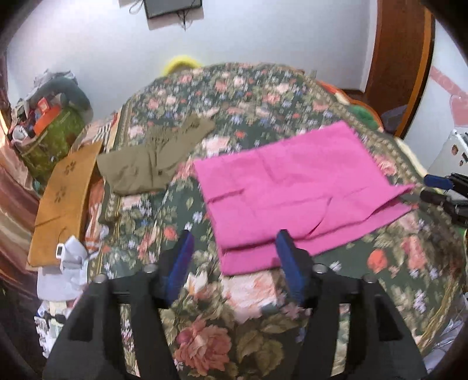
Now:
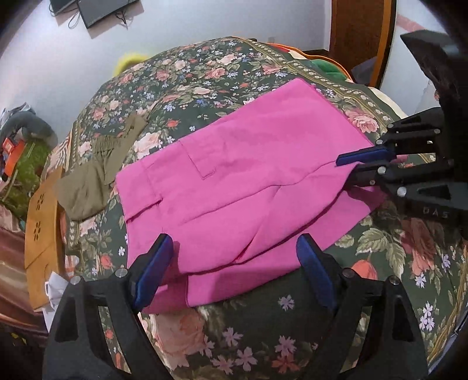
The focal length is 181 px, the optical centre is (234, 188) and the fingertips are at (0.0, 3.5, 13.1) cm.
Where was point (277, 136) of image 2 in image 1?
[327, 165]
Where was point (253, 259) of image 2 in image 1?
[317, 237]
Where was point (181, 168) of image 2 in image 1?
[258, 170]
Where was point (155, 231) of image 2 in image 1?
[239, 212]
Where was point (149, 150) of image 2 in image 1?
[218, 150]
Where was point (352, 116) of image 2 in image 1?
[378, 160]
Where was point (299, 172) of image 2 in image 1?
[342, 192]
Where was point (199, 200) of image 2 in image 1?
[274, 196]
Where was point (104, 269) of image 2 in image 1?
[167, 240]
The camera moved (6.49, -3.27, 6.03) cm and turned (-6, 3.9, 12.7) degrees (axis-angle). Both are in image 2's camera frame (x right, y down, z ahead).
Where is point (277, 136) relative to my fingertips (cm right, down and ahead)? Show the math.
In image 1: (327, 165)
Lens distortion: too large to triangulate
Depth by eye ≈ 20.6 cm
Right of the camera ≈ 5.1 cm
Down from the camera ≈ -6.3 cm
From the fingertips = (right, down, depth) - fingertips = (5.1, -6.3, 20.6) - (0.0, 3.5, 13.1) = (5.1, -9.8, 7.5) cm
Would the fingertips close on that exact spot? no
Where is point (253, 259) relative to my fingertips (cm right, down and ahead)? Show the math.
In image 1: (317, 237)
Lens distortion: large, but it has little effect on this depth
Corrected for the turn = (317, 237) rotated by (6, -3.9, -12.7) degrees = (308, 199)
Shift in y = 199 - 259 = -60 px
Pixels from centre = 199 - 188 = 11 px
Depth = (focal length · move down - pixels from centre · move ahead) / shift = (181 · (-3.27) - 11 · 6.03) / (-60) = (-591.87 - 66.33) / (-60) = -658.2 / (-60) = 11.0 cm
Right of the camera ≈ 1.2 cm
Down from the camera ≈ 4.6 cm
From the fingertips = (right, down, depth) - fingertips = (1.2, 4.6, 11.0) - (0.0, 3.5, 13.1) = (1.2, 1.1, -2.1) cm
Would the fingertips close on that exact spot? yes
